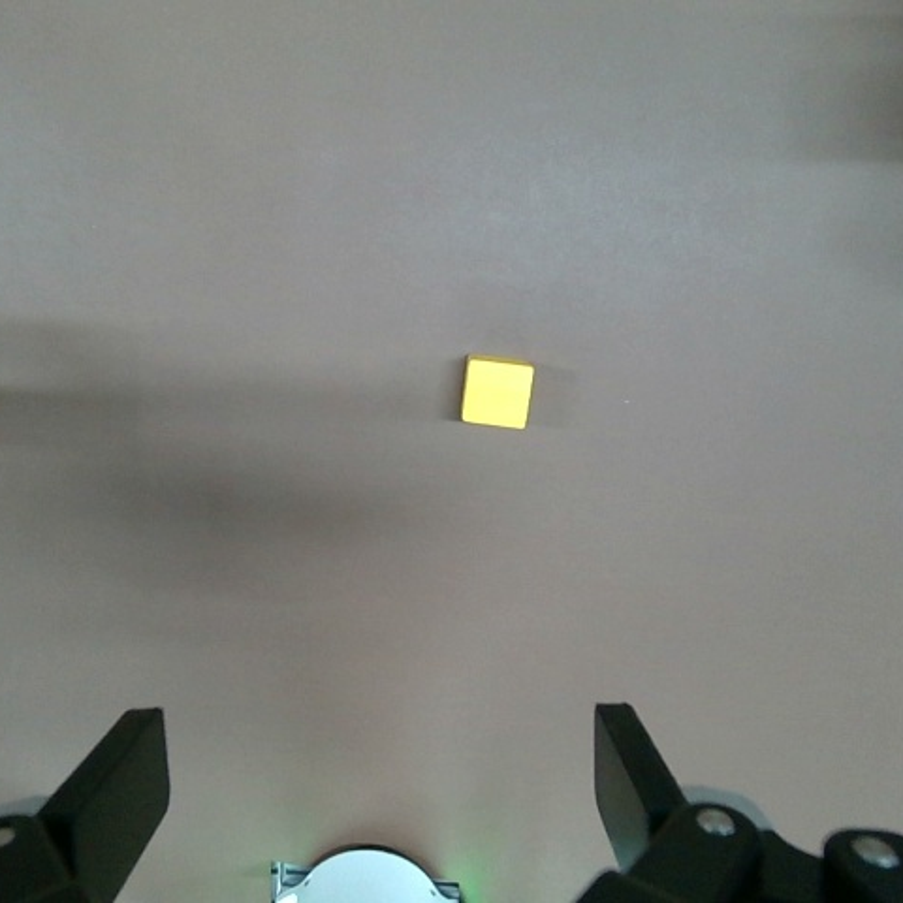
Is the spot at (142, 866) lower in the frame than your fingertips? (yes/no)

yes

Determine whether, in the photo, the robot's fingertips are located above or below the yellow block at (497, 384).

below

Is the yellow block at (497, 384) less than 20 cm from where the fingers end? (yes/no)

no

